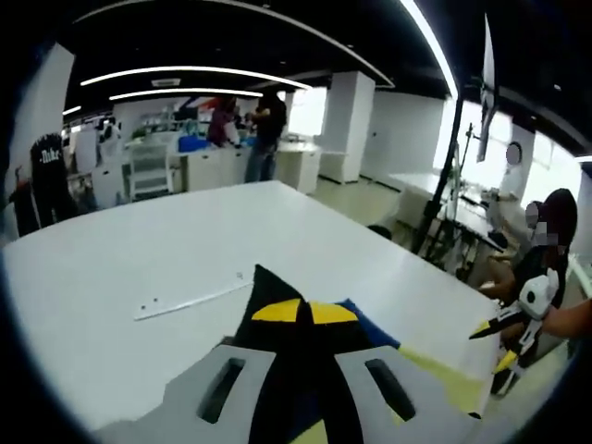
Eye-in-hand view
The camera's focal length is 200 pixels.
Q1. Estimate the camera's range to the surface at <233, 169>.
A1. 2.13 m.

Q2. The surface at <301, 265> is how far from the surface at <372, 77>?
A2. 4.58 m.

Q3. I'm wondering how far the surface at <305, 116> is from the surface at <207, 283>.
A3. 5.29 m.

